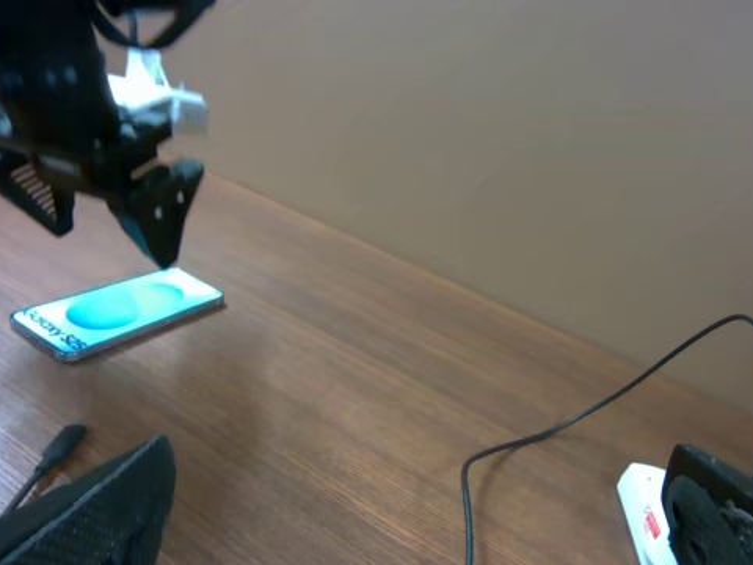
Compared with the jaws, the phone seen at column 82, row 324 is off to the left.
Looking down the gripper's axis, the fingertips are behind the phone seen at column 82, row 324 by 25.2 cm.
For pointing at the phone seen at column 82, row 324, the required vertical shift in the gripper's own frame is down.
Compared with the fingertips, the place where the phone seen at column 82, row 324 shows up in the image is higher.
